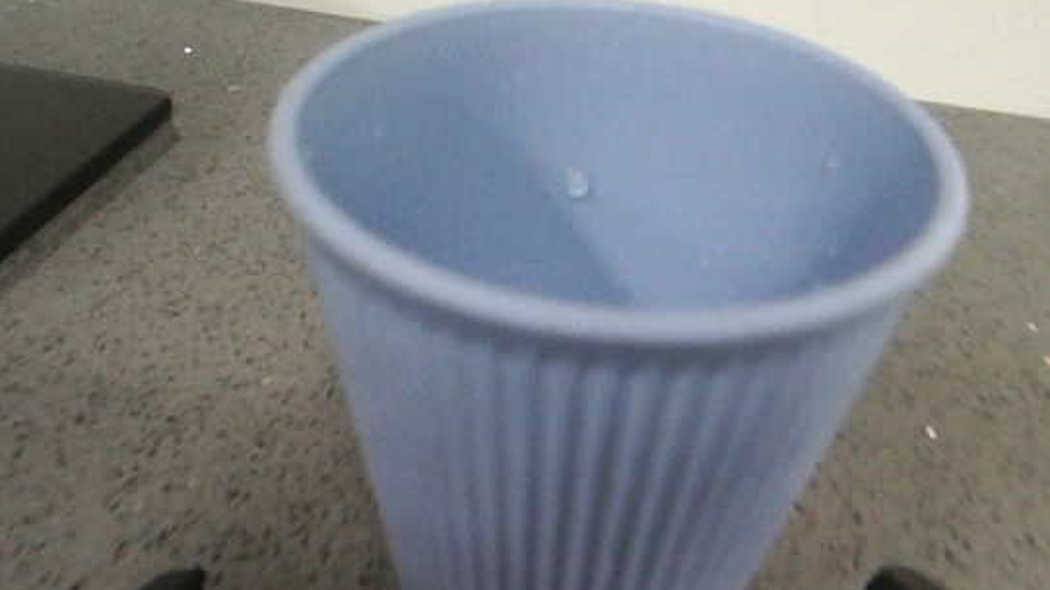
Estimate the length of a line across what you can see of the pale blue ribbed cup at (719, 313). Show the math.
Real span ≈ 7.4 cm
Opposite edges: (358, 424), (956, 242)
Span in pixels = √((956 - 358)² + (424 - 242)²) = 625 px
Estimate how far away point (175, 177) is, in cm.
30.4
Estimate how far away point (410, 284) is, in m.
0.092
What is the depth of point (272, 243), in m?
0.281
